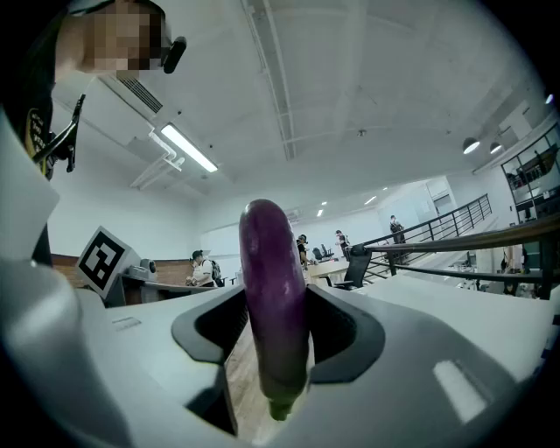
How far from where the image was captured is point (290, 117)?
2.00m

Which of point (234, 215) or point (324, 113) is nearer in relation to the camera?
point (324, 113)

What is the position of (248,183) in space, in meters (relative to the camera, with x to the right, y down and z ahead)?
(-0.842, -1.021, 3.333)

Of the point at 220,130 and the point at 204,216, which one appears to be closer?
the point at 220,130

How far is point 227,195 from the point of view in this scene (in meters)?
3.40

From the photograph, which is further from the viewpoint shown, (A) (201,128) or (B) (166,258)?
(B) (166,258)

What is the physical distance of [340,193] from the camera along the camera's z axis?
2989 millimetres

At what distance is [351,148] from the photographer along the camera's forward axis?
2983 mm

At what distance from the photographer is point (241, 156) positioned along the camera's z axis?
2.66 metres

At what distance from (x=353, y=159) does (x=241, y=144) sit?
8.977 feet

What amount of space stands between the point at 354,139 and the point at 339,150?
57.5cm

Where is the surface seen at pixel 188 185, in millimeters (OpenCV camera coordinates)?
(-2395, -950, 2991)

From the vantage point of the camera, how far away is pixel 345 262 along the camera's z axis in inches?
94.50

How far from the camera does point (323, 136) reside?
2.79 meters

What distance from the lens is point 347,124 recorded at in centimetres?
234.3

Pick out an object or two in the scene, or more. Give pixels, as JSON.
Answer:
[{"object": "eggplant", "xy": [273, 288]}]

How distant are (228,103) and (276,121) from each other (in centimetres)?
90.4

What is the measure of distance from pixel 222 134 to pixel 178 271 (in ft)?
10.50
